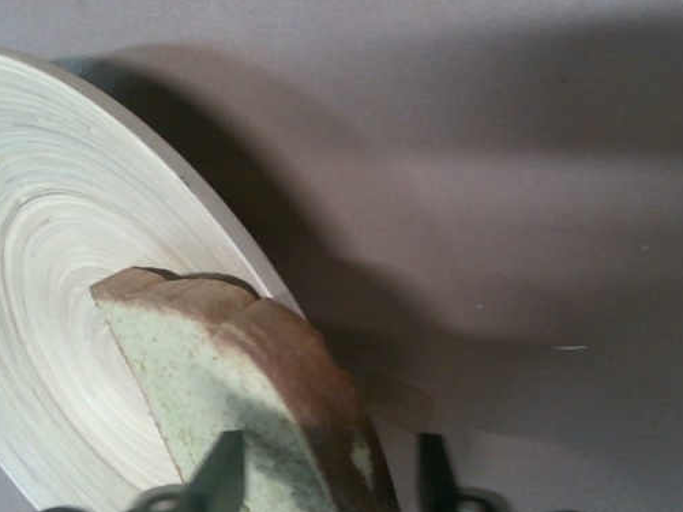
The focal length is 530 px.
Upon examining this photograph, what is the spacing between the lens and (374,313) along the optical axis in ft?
0.63

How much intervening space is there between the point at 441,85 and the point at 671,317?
9.1 centimetres

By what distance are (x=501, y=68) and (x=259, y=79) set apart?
82 millimetres

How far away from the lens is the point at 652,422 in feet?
0.50

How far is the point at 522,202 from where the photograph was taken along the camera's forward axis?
0.15 m

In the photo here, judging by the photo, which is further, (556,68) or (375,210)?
(375,210)

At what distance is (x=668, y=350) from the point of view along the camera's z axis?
0.464 feet

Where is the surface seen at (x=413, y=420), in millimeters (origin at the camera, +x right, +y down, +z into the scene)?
(28, 63, 200)

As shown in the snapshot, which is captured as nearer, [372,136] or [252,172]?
[372,136]

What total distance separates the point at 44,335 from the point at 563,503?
274mm

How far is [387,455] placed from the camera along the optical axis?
8.48 inches

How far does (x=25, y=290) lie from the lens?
11.18 inches

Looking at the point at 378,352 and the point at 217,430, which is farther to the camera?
the point at 378,352

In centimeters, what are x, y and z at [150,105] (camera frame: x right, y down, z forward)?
(-7.5, -5.9, 21.2)

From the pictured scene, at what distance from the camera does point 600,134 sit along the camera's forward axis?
0.13m

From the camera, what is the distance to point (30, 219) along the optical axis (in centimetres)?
24.9

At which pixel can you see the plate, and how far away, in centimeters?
(52, 297), 27.8 centimeters

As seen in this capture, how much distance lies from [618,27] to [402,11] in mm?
56

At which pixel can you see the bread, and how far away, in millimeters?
(256, 418), 145 millimeters
